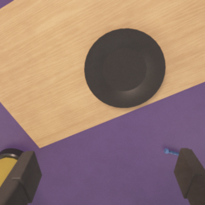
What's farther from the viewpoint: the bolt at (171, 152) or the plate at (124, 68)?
the bolt
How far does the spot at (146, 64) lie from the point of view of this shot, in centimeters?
about 32.6 cm
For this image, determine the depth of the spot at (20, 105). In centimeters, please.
about 38.7 cm
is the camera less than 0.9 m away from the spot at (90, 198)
yes
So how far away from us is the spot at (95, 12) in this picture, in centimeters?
about 29.6 cm
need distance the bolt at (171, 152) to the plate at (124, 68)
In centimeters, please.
about 24.7 cm
